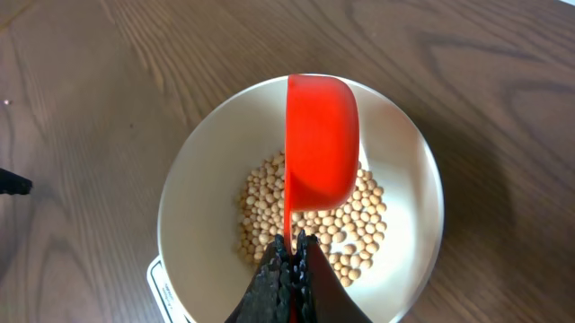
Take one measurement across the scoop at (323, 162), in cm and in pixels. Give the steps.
True span ≈ 2.6 cm
Edges: (285, 162), (356, 163)
Span in the image = √((356 − 285)² + (163 − 162)²) = 71 px
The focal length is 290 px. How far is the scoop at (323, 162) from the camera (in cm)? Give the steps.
Distance = focal length × true span / span in the image = 290 × 2.6 / 71 = 10.6 cm
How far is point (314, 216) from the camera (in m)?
0.214
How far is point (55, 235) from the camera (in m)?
0.345
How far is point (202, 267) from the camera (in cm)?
19.2
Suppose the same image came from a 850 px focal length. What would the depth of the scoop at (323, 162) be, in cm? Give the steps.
Distance = focal length × true span / span in the image = 850 × 2.6 / 71 = 31.1 cm
